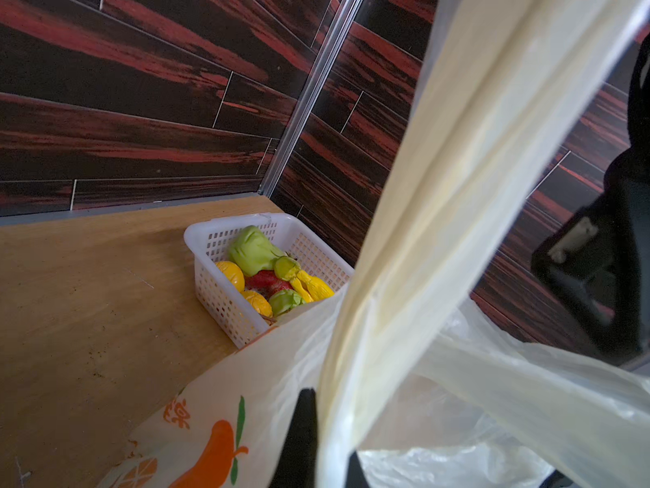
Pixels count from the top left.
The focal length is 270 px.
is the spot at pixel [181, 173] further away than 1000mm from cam no
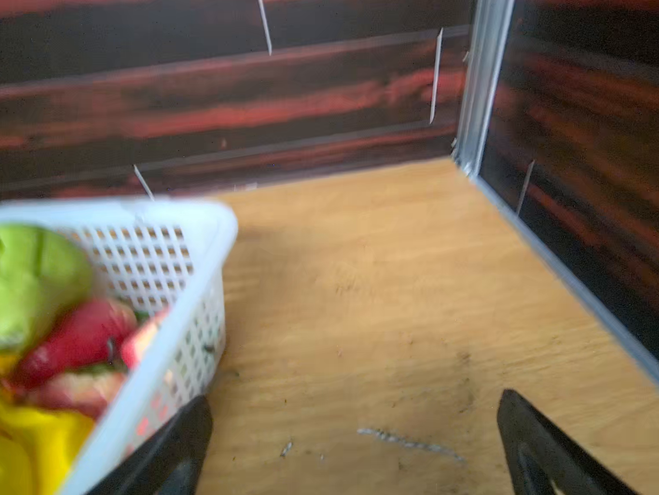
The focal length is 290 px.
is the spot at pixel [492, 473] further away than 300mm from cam no
